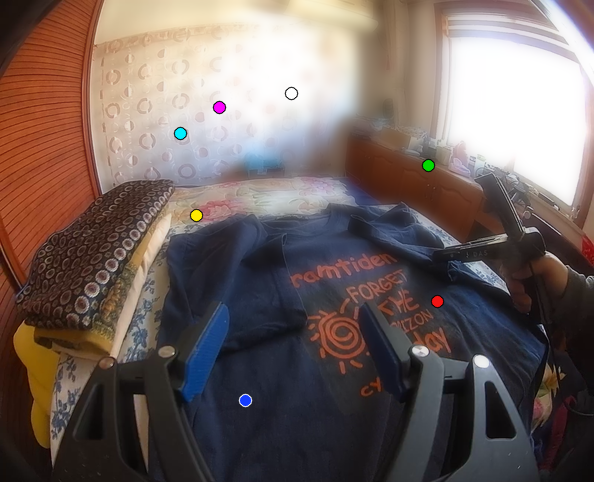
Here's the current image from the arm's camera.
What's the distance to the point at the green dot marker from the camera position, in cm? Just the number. 130
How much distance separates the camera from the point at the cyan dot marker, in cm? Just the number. 156
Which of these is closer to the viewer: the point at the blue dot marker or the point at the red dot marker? point at the blue dot marker
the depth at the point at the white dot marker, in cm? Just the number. 167
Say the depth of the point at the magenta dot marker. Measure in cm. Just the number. 157
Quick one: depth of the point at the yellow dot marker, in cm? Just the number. 99
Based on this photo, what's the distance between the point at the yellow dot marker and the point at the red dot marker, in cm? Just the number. 101
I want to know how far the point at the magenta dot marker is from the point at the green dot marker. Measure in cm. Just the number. 167
